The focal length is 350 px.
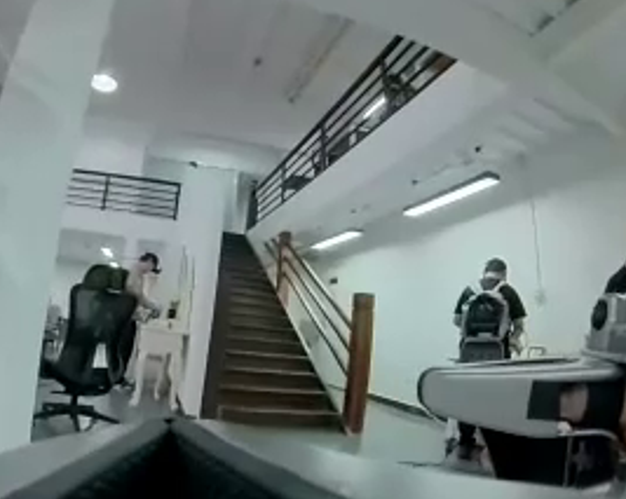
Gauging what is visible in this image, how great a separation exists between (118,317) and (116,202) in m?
4.754

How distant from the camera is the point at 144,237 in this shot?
6.002 meters

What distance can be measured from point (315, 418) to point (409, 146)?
2426 millimetres

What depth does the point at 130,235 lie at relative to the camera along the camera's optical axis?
5895 millimetres

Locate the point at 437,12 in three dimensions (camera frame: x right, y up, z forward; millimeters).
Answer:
(697, 1140, 1683)

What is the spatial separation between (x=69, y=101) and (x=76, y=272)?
579.9 centimetres

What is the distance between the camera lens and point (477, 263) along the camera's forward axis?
3.807 meters

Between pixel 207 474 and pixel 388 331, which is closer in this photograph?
pixel 207 474

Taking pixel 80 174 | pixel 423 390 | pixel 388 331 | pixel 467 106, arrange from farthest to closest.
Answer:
pixel 80 174
pixel 388 331
pixel 467 106
pixel 423 390

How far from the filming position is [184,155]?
21.106 feet

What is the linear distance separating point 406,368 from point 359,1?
376.8 cm

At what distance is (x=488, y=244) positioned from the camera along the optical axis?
373.1cm

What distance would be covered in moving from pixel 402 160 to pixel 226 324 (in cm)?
202.8

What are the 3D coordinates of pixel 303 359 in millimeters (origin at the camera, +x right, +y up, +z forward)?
(-59, -1167, 3804)

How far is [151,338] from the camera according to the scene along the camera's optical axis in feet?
9.641

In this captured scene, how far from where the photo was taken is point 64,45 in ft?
2.687

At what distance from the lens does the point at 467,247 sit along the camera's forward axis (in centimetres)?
393.0

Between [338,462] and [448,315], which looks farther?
[448,315]

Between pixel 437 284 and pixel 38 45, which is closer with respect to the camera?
pixel 38 45

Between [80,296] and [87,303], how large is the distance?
62 millimetres

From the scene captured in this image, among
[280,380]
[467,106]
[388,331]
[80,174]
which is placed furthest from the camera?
[80,174]

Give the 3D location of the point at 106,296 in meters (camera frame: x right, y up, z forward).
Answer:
(-1.215, -0.296, 1.866)

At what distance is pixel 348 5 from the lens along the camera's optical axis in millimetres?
1599
